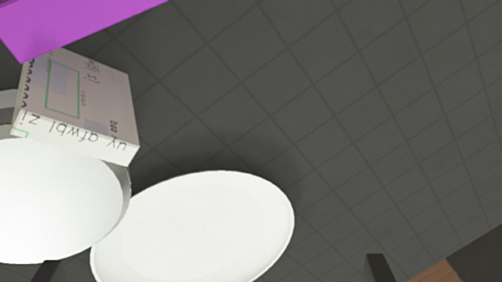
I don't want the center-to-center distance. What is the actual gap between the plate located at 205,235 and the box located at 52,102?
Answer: 55 mm.
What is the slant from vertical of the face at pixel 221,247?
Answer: 90 deg.
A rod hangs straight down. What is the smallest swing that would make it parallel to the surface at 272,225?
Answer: 69 deg.
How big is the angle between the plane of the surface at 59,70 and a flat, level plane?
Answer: 90 deg.
